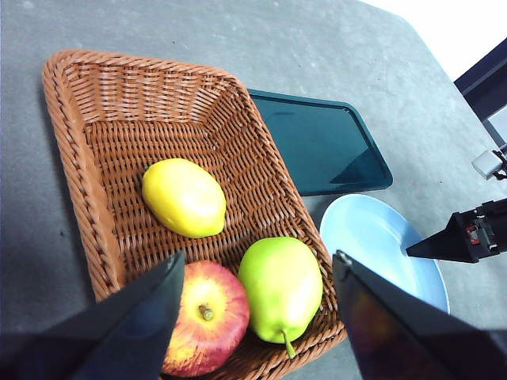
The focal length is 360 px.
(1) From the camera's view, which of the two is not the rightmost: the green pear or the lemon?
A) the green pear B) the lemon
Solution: B
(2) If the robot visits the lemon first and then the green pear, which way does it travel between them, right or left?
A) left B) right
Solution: B
